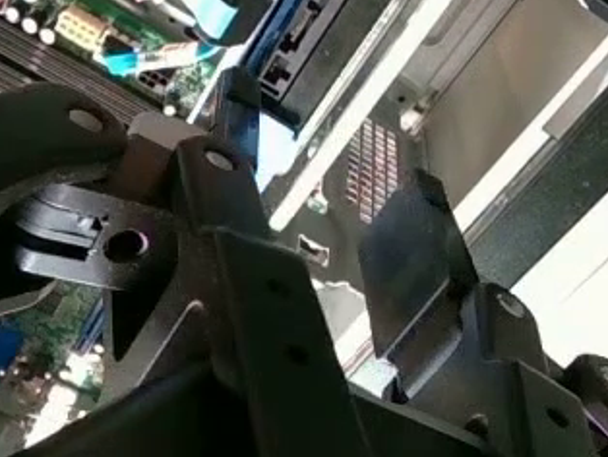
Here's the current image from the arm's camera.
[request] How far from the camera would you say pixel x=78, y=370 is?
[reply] approximately 49.0cm
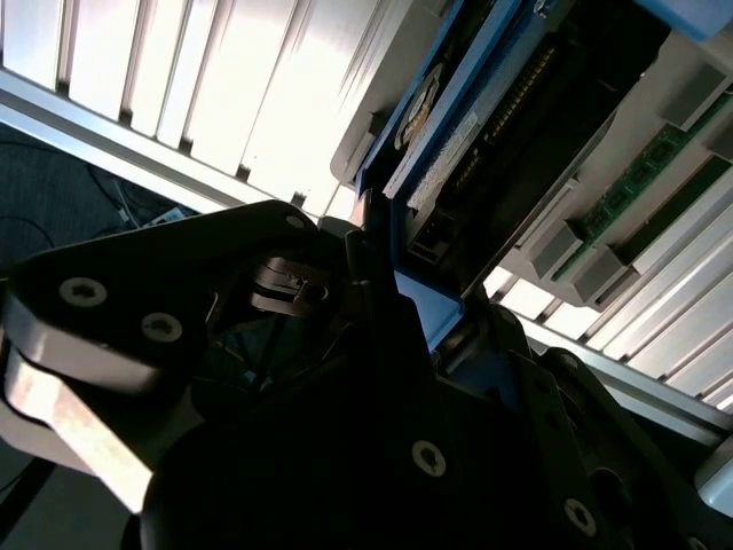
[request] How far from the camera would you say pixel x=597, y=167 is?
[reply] approximately 26.9cm
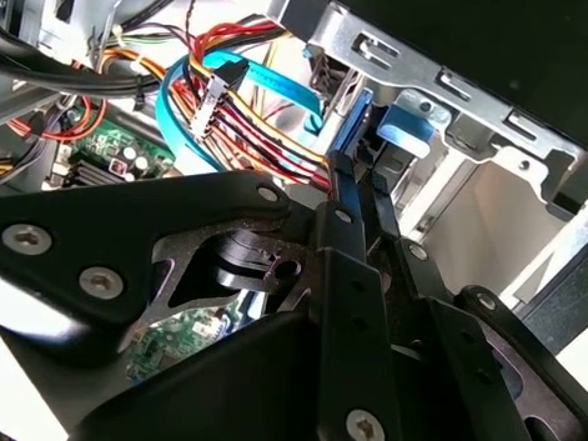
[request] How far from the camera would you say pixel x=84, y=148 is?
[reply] approximately 34.0cm
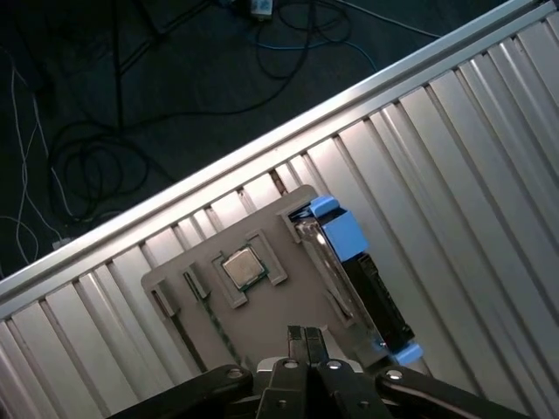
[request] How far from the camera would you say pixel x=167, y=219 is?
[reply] approximately 36.9cm
